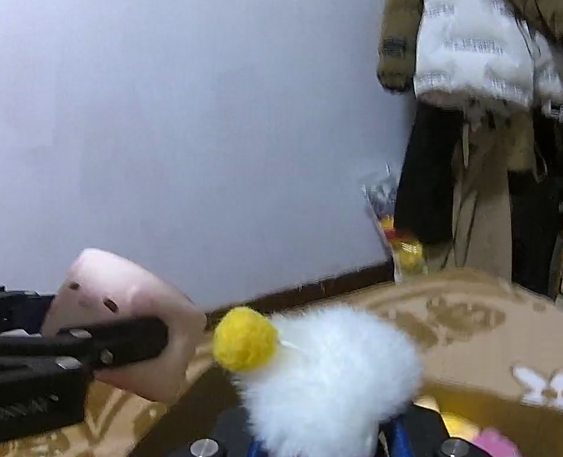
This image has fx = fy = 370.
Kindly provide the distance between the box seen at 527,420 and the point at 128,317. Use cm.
23.1 centimetres
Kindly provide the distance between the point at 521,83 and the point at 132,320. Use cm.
86.0 centimetres
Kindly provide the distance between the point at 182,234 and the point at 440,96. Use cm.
87.2 centimetres
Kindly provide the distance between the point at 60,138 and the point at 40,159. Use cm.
9.5 centimetres
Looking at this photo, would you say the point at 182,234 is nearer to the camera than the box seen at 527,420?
no
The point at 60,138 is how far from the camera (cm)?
99.7 centimetres
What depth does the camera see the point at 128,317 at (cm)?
14.7 centimetres
